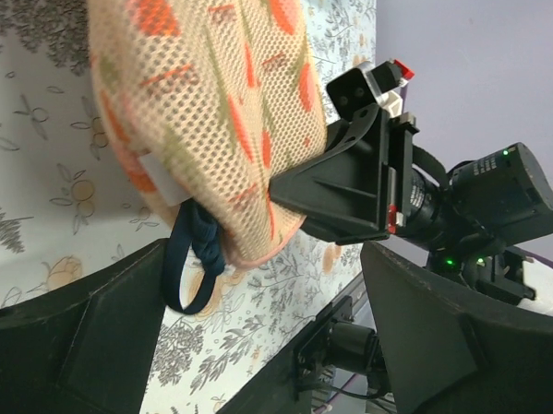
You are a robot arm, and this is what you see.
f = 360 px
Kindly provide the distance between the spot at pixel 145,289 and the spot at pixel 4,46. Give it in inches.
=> Close to 5.0 in.
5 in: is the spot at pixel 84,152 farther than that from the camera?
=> yep
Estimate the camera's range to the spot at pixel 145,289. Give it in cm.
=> It's roughly 11.8 cm from the lens.
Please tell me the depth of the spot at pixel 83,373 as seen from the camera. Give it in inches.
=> Approximately 3.1 in.
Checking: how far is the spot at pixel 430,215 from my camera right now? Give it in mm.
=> 288 mm from the camera.
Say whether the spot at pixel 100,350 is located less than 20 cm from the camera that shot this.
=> yep
